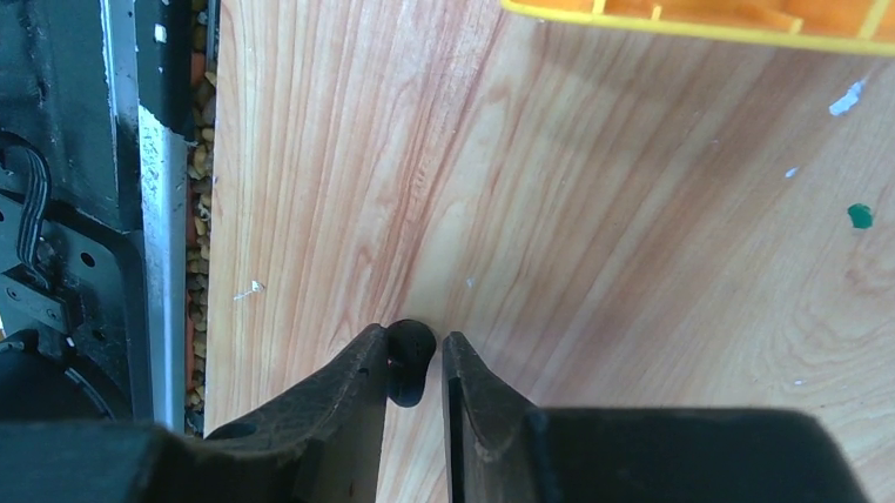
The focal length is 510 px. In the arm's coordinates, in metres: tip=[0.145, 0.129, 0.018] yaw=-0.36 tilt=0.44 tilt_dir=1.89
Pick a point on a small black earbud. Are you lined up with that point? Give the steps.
Small black earbud: at (410, 359)
Where the gripper would land: (418, 329)
Gap right in the picture: about -0.002 m
Gap up in the picture: about -0.009 m
Picture right, in the arm's axes = (cos(yaw), sin(yaw)) = (cos(-0.36), sin(-0.36)) = (0.936, -0.352)
Picture up, in the arm's axes = (-sin(yaw), cos(yaw)) = (0.352, 0.936)
Move = gap right * picture right + gap up * picture up = -0.002 * (0.936, -0.352) + (-0.009) * (0.352, 0.936) = (-0.005, -0.008) m
Target = tip + move = (0.145, 0.129) + (-0.005, -0.008) = (0.140, 0.121) m
Distance to move = sqrt((-0.005)^2 + (-0.008)^2) = 0.009 m
Lined up (within 0.02 m)? 0.009 < 0.02, so yes
